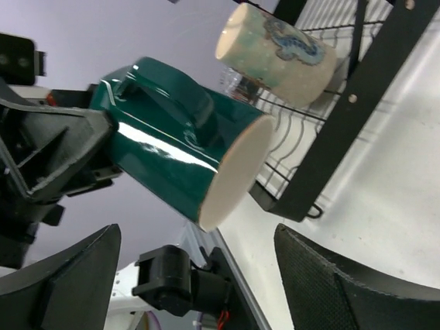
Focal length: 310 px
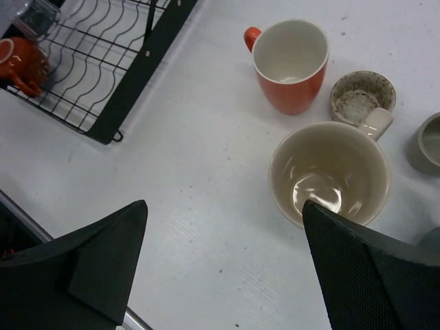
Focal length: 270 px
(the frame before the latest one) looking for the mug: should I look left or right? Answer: Right
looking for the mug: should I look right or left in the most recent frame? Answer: Right
